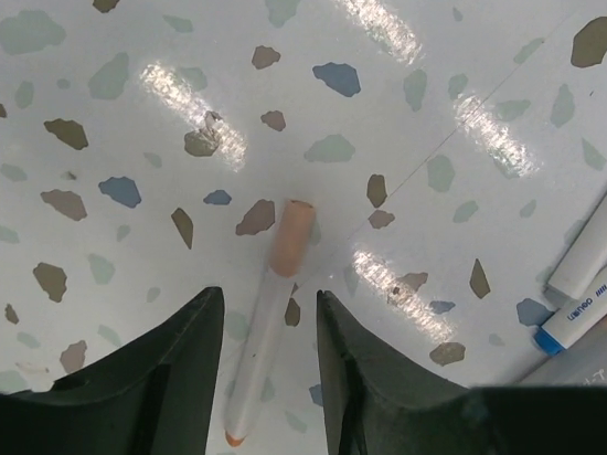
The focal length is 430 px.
nearer the camera, the point at (291, 9) or the point at (267, 415) ... the point at (291, 9)
camera depth of the point at (562, 13) ... 6.4 in
the point at (232, 305) range from camera ... 7.7 in
the point at (357, 235) camera depth ... 7.4 in
